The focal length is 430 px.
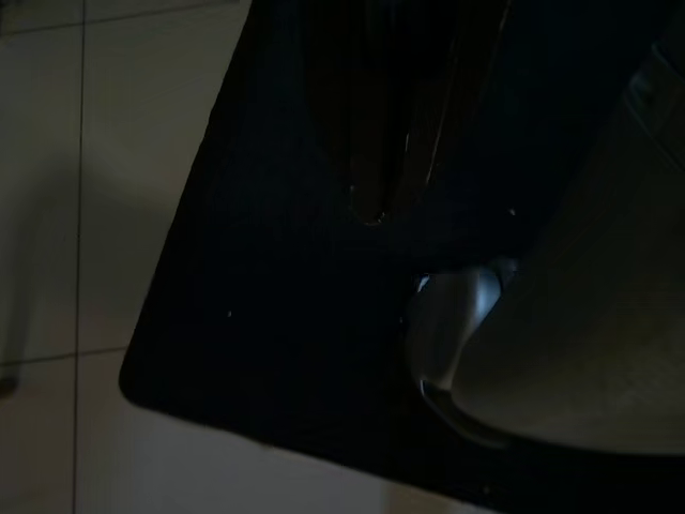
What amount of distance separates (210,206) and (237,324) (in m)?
0.218

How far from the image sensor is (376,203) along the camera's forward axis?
91 millimetres

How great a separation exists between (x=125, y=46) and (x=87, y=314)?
1.718ft

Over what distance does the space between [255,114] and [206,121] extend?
0.304ft

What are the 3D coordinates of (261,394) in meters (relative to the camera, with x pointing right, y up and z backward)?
(-0.130, -0.207, -0.705)

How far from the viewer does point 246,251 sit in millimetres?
741

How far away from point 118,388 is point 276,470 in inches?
11.89

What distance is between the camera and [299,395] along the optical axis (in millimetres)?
697

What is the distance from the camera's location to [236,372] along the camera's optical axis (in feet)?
2.349

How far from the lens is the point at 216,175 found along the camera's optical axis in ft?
2.504

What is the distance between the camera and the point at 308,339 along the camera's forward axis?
2.330 ft

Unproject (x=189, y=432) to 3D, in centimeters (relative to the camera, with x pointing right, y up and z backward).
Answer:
(-24.4, -26.3, -68.9)

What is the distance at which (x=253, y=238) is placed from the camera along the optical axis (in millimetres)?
743

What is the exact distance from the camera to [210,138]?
771 millimetres

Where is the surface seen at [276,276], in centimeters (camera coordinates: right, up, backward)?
(-10.9, -1.3, -73.1)

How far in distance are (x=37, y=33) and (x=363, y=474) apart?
41.02 inches

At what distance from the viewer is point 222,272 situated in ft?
2.430

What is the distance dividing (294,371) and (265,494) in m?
0.192
